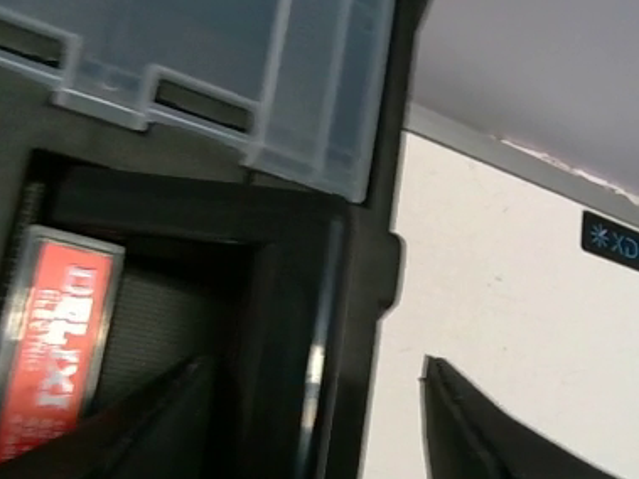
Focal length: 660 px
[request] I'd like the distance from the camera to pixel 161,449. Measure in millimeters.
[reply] About 108 mm from the camera.
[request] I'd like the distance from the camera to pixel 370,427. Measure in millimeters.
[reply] About 395 mm from the camera.
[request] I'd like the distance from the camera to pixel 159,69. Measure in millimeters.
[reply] About 159 mm from the camera.
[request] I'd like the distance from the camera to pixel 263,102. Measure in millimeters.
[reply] About 169 mm from the camera.
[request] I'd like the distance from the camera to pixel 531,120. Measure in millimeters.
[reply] About 487 mm from the camera.
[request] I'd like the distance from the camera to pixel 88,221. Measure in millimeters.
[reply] About 145 mm from the camera.
